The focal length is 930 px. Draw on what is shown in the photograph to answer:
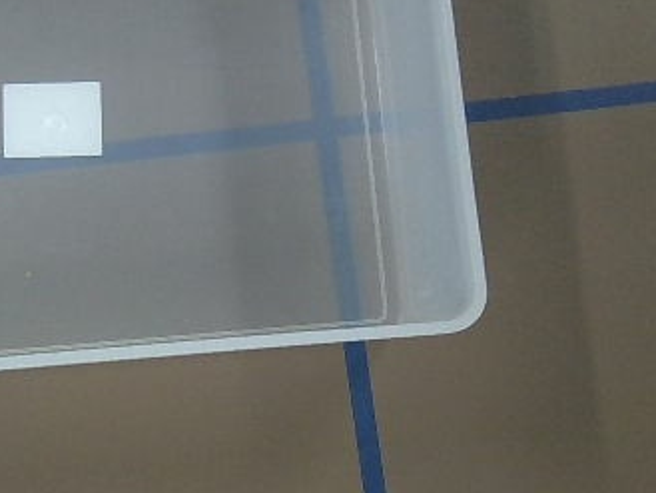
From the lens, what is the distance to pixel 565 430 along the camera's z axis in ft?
1.403

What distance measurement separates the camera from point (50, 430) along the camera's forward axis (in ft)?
1.315

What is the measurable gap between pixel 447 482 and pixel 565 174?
0.503 ft

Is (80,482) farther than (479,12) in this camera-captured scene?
No

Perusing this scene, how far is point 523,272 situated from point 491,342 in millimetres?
36

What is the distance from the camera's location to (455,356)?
1.405ft

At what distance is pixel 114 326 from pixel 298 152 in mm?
117

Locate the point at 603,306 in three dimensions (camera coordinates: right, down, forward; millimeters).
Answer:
(127, 28, 441)

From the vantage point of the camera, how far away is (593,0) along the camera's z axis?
0.467 meters

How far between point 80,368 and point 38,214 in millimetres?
73

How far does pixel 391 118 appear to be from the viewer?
0.446 m

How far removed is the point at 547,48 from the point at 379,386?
17.9 centimetres

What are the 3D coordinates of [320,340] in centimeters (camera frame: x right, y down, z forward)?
(-0.3, 3.3, 32.9)

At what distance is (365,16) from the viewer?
1.486 ft

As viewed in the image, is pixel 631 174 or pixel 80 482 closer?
pixel 80 482

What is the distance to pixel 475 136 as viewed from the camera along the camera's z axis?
449 mm

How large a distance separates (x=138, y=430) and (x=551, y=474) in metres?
0.188

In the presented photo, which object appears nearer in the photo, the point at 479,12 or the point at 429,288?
the point at 429,288

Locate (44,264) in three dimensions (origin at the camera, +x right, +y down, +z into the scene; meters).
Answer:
(-0.128, 0.008, 0.414)

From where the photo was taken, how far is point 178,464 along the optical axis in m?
0.405

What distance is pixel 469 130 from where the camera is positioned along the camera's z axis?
1.472 ft
